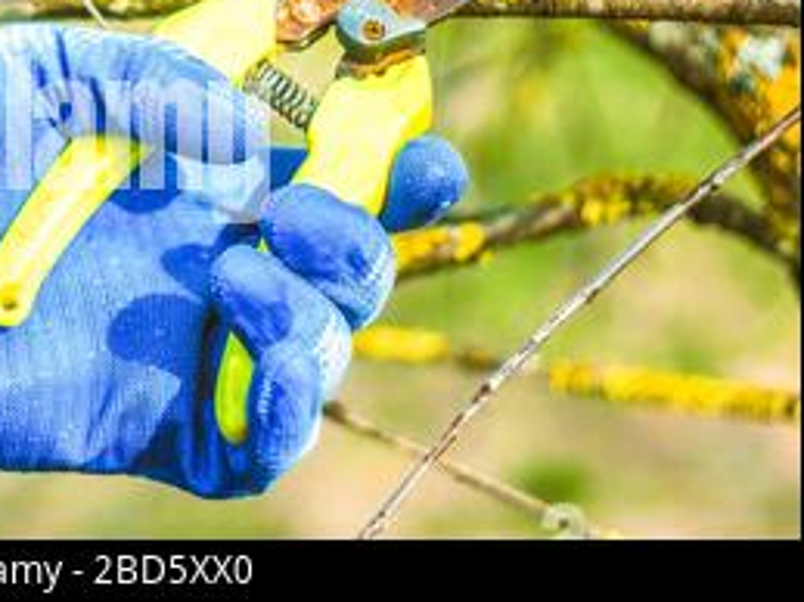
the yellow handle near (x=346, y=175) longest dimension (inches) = 4.3
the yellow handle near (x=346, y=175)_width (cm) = 2.3
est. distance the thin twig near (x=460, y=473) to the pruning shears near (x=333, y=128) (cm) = 14.2
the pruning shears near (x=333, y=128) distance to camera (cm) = 71.0
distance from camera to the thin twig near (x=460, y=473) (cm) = 80.2
